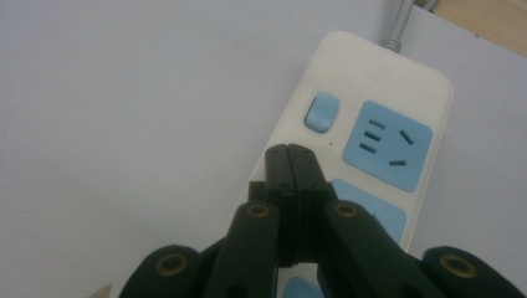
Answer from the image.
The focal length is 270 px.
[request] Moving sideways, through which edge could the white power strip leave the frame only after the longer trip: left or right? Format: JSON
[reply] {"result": "left"}
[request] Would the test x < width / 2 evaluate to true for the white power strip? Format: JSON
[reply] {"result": "no"}
